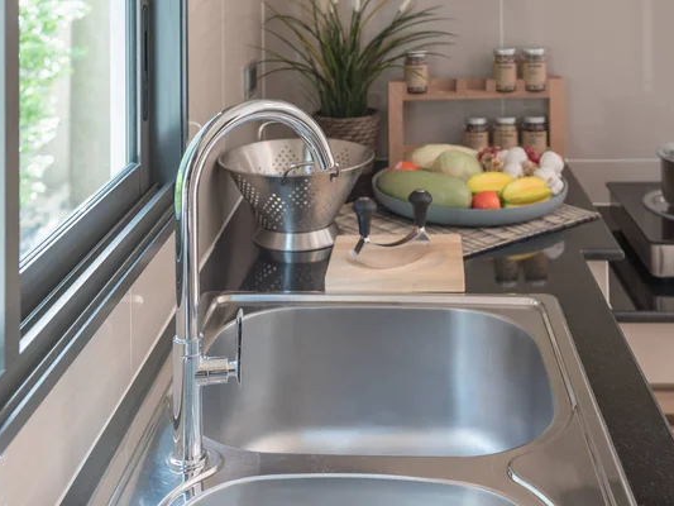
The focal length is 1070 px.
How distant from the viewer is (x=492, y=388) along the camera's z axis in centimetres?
150

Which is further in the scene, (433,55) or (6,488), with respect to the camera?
(433,55)

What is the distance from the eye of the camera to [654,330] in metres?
1.90

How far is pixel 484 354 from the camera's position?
1.52 metres

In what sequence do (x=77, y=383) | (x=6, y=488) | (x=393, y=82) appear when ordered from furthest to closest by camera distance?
(x=393, y=82)
(x=77, y=383)
(x=6, y=488)

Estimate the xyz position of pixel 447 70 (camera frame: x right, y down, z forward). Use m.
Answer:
(0.27, -0.45, 2.63)

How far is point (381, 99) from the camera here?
2665mm

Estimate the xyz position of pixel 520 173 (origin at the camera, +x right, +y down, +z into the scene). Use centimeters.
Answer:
(37, -16, 214)

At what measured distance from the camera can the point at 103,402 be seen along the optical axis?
113 centimetres

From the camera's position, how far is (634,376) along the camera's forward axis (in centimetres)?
131

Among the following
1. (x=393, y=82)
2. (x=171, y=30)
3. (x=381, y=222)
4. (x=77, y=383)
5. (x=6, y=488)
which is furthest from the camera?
(x=393, y=82)

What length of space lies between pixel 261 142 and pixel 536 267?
1.92 feet

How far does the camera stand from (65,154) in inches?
46.4

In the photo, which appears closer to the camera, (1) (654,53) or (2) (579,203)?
(2) (579,203)

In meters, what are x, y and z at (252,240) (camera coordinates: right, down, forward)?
(-0.15, -0.02, 1.90)

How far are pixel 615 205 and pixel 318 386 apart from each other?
3.60 ft

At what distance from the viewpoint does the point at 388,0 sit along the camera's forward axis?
259 centimetres

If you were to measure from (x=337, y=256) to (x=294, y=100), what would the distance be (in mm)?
1007

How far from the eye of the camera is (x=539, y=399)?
1.38m

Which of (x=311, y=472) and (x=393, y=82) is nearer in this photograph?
(x=311, y=472)

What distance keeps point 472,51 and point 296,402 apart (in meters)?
1.35

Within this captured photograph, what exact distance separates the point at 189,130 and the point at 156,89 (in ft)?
0.26

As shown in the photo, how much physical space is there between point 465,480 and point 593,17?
1.78 meters
